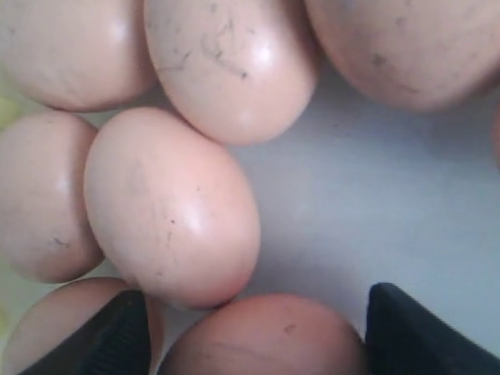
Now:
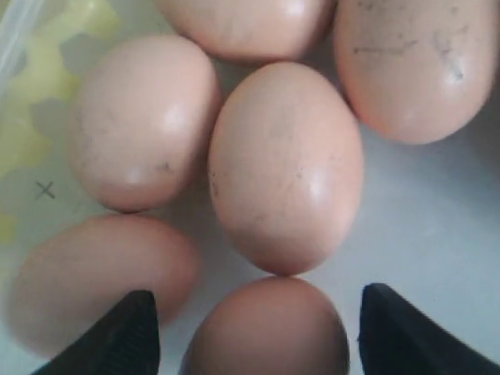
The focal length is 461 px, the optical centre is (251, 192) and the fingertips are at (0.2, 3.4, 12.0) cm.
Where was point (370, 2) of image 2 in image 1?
[149, 20]
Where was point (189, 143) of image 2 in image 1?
[72, 214]
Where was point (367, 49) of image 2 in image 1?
[161, 69]
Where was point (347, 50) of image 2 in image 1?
[157, 72]
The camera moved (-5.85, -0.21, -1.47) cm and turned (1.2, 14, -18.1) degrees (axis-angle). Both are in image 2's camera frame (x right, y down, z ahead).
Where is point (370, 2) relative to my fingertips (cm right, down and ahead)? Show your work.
In image 1: (149, 20)
Lens distortion: small
Corrected for the turn = (149, 20) rotated by (-1.2, -14, 18.1) degrees = (89, -24)
Parallax in x = 89 - 370 = -281 px
Pixels from centre = 89 - 251 = -162 px
Depth = (focal length · move right - pixels from centre · move ahead) / parallax = (461 · (-5.85) - (-162) · (-1.47)) / (-281) = (-2696.85 - 238.14) / (-281) = -2934.99 / (-281) = 10.4 cm
Right of the camera = (x - centre x) · depth / focal length = (370 - 251) · 10.4 / 461 = 2.7 cm
Down from the camera = (y - centre y) · depth / focal length = (2 - 192) · 10.4 / 461 = -4.3 cm
Offset = (right, down, depth) - fingertips = (2.7, -4.3, 10.4) - (0.2, 3.4, 12.0) = (2.5, -7.7, -1.6) cm
Between the fingers? no
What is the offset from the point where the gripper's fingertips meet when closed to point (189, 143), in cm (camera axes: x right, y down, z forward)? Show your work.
In image 1: (72, 214)
Lens distortion: small
Corrected for the turn = (72, 214) rotated by (-1.2, -14, 18.1) degrees = (-72, 143)
Parallax in x = -72 - 189 = -261 px
Pixels from centre = -72 - 251 = -323 px
Depth = (focal length · move right - pixels from centre · move ahead) / parallax = (461 · (-5.85) - (-323) · (-1.47)) / (-261) = (-2696.85 - 474.81) / (-261) = -3171.66 / (-261) = 12.2 cm
Right of the camera = (x - centre x) · depth / focal length = (189 - 251) · 12.2 / 461 = -1.6 cm
Down from the camera = (y - centre y) · depth / focal length = (143 - 192) · 12.2 / 461 = -1.3 cm
Offset = (right, down, depth) - fingertips = (-1.6, -1.3, 12.2) - (0.2, 3.4, 12.0) = (-1.8, -4.7, 0.2) cm
Between the fingers? no
